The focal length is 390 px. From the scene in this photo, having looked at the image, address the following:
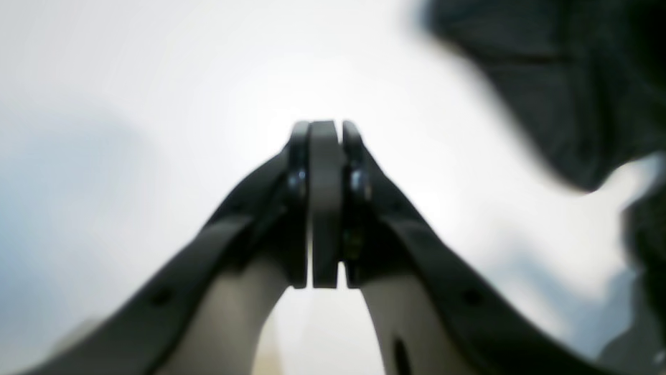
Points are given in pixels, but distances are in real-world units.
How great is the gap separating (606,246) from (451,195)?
12.5 centimetres

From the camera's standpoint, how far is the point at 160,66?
0.650 feet

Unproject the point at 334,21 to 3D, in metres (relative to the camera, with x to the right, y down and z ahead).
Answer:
(0.001, -0.095, 0.220)

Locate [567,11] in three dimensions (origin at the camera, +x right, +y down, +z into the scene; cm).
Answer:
(14.3, -10.7, 23.6)

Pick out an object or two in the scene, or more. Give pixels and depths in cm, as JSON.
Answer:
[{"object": "shirt", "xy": [572, 51], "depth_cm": 23.9}]

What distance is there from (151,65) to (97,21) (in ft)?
0.10

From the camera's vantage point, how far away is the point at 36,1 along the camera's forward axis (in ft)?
0.58

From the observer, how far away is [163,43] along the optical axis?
197mm

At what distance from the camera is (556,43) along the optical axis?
0.24 meters

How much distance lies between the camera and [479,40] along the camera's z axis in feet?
0.77

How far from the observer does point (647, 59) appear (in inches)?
9.62

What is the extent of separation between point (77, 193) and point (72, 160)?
0.057ft

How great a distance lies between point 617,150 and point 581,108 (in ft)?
0.12

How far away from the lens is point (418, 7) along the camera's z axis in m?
0.23

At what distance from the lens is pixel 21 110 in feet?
0.61
